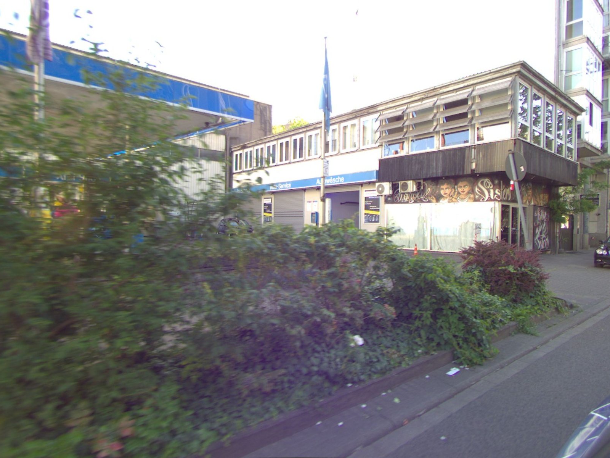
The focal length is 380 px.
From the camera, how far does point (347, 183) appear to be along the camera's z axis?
21.4 meters

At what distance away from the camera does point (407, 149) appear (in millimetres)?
17899

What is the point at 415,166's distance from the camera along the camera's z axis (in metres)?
17.5

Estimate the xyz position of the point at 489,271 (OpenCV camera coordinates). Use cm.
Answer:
(319, 70, 661)

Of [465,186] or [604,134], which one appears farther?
[604,134]

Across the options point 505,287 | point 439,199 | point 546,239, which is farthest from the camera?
point 546,239

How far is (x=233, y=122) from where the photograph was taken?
2.55 meters

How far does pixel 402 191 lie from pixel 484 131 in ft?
14.5

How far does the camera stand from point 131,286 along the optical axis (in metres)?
6.23

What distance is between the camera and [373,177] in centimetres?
1919

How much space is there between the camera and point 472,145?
1555 cm

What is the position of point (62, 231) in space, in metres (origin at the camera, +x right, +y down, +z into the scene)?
(-1.56, 0.01, 2.41)

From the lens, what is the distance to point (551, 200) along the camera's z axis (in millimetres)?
19823

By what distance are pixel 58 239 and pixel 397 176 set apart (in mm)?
17171

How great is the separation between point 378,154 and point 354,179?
1809 mm

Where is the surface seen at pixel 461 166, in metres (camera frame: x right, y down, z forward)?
(6.55, -2.52, 15.90)

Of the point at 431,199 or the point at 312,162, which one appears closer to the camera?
the point at 431,199

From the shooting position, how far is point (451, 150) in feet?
53.3

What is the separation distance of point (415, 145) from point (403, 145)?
3.23ft

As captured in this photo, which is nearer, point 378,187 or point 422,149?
point 422,149

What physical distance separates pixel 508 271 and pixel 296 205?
19.0m

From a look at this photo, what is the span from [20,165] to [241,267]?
2.00m

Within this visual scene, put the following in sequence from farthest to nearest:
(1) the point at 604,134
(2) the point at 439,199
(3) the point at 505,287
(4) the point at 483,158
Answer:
(1) the point at 604,134, (2) the point at 439,199, (4) the point at 483,158, (3) the point at 505,287
